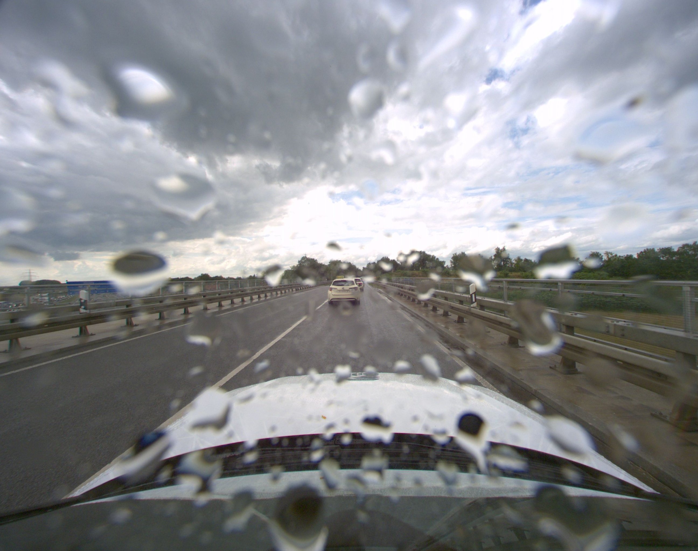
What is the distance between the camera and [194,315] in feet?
34.2

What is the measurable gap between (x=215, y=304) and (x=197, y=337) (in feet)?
28.8

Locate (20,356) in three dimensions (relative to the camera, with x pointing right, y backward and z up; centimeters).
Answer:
(-651, -510, -160)

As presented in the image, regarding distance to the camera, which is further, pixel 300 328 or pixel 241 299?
pixel 241 299

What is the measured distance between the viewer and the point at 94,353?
5461 mm

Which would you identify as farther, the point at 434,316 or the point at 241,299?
the point at 241,299

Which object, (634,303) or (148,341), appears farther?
(634,303)

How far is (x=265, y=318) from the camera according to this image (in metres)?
9.67

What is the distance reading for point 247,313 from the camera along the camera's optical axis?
36.5ft

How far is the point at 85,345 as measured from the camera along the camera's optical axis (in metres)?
6.03

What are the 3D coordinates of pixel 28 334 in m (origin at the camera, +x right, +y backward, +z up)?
(-6.70, -5.38, -1.22)

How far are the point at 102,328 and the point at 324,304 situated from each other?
888 centimetres

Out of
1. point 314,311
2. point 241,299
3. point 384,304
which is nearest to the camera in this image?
point 314,311

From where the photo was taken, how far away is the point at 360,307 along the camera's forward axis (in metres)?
13.1

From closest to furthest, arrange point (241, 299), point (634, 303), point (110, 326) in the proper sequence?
1. point (110, 326)
2. point (241, 299)
3. point (634, 303)

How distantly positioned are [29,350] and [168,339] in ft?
7.81

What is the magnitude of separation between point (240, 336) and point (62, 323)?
3.99 metres

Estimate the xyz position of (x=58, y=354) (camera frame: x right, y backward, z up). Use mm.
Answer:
(-6180, -5458, -1660)

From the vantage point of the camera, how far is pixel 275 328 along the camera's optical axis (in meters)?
7.90

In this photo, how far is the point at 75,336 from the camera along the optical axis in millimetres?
6738

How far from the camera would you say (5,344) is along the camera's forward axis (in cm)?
599

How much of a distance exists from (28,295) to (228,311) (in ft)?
19.3

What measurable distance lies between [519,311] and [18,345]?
10.2 meters
